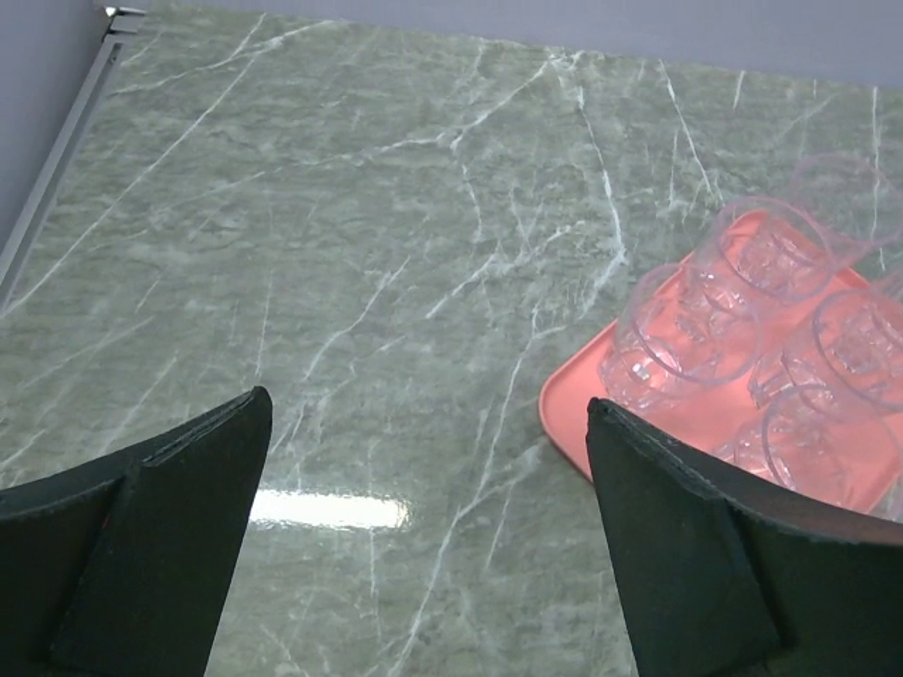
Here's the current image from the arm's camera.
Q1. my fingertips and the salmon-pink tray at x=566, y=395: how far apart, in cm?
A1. Looks like 27.4 centimetres.

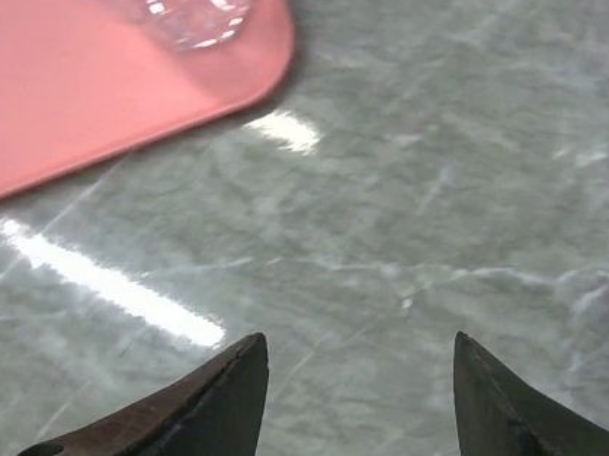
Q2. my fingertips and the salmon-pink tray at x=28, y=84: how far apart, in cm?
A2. Looks like 26.0 centimetres.

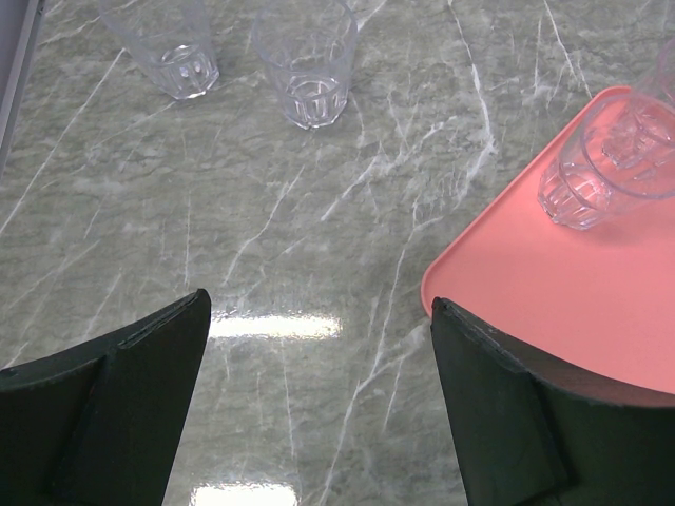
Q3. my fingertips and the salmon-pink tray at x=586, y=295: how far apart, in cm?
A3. Looks like 29.6 centimetres.

